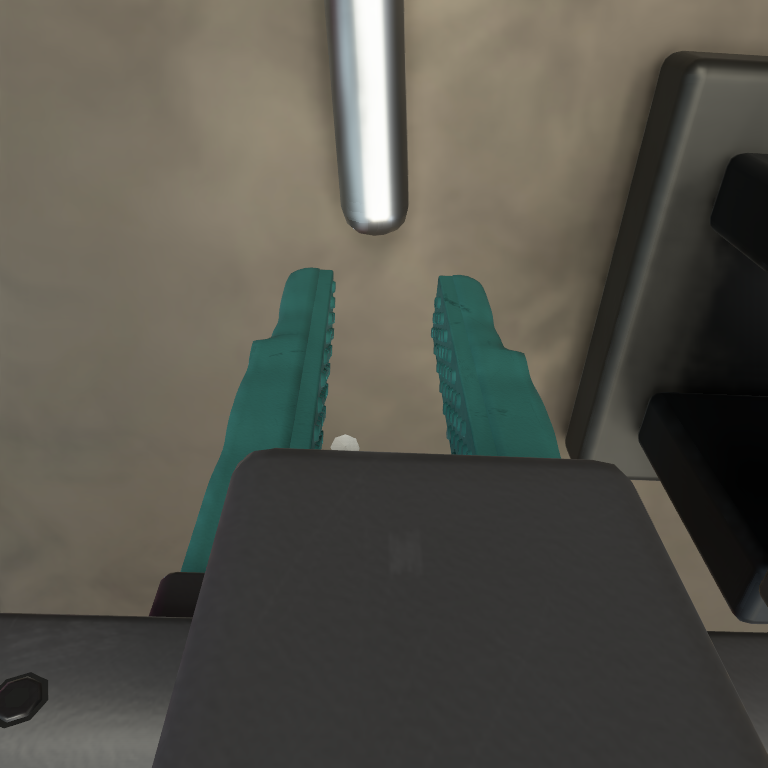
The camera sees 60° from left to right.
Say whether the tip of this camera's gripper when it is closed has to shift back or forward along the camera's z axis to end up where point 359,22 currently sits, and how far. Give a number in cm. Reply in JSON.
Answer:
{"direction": "forward", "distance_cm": 4.1}

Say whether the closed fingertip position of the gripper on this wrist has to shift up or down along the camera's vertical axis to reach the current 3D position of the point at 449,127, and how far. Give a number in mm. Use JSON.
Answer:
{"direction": "up", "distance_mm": 77}

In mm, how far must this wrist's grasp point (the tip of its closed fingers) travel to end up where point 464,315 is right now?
30

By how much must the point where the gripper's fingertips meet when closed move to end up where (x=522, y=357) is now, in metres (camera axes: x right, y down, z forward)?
(0.027, 0.016, -0.038)

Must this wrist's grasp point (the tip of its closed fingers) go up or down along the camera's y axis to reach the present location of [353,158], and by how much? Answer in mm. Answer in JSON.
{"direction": "up", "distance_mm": 59}

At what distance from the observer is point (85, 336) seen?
29.8 centimetres

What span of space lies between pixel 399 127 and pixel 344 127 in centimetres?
1.9

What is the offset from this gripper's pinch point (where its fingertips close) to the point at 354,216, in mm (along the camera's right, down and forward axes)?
(-11, -42, 78)

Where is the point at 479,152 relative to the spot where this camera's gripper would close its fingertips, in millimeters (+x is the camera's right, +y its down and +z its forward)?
(37, -69, 88)

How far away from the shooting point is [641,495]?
1.160 ft

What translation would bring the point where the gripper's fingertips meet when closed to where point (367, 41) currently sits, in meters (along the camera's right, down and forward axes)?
(-0.005, -0.089, 0.044)

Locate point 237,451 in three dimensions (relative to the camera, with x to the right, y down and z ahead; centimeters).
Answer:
(-2.2, 1.0, 10.0)

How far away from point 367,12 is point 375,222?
0.068 metres

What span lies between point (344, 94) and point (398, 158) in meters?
0.028

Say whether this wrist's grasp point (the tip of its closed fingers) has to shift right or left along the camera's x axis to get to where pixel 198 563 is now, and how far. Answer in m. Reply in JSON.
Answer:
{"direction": "left", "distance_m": 0.023}

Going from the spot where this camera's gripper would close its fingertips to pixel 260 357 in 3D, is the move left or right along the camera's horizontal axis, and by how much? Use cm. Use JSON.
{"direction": "left", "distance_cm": 2.3}

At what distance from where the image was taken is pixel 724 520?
0.219m

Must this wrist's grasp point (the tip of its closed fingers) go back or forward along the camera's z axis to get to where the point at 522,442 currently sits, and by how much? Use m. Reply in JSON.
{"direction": "back", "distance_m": 0.062}

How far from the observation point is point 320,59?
238mm

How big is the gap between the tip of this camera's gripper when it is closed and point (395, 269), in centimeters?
11.8
